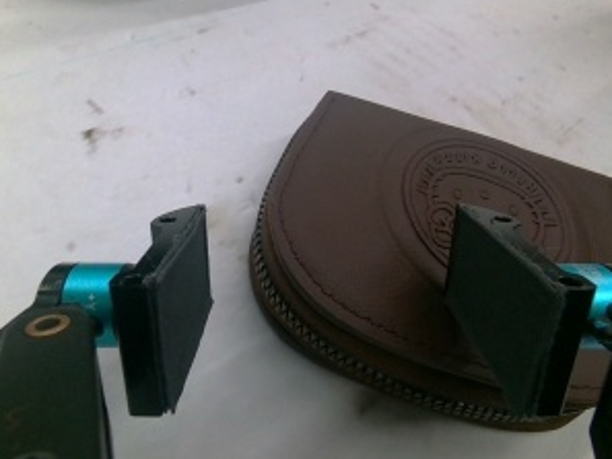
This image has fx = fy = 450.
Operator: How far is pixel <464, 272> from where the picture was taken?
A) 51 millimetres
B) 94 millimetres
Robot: B
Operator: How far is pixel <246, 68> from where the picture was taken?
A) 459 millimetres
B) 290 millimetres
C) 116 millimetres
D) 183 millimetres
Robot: D
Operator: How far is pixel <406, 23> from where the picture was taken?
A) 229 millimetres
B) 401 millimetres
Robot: A
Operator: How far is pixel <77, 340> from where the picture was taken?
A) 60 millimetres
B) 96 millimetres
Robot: A
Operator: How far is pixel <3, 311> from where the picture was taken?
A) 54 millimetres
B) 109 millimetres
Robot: B
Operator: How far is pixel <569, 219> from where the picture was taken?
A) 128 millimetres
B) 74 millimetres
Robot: A
